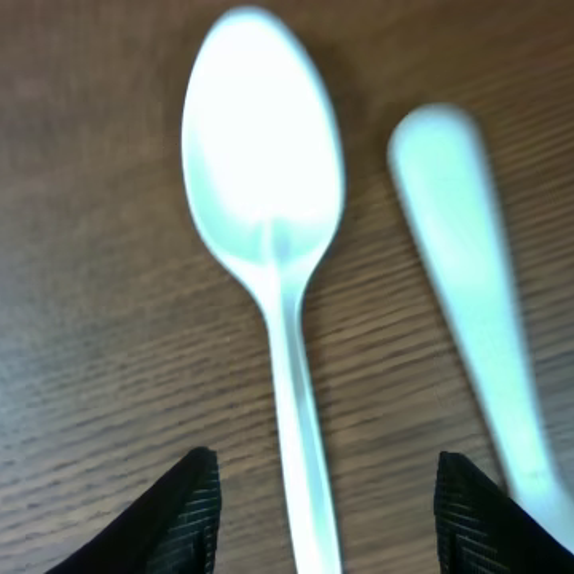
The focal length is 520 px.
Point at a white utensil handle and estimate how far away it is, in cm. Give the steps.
Position in the image: (305, 471)
Opposite edges: (279, 442), (320, 436)
Span in pixels = sqrt((320 - 279)^2 + (442 - 436)^2) = 41 px
Actual span ≈ 1.1 cm
Distance from the camera = focal length * actual span / span in pixels = 520 * 1.1 / 41 = 14.0 cm
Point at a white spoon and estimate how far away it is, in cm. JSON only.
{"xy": [436, 150], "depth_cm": 12.9}
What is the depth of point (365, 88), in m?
0.138
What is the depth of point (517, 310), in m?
0.141
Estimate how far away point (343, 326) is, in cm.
13.9
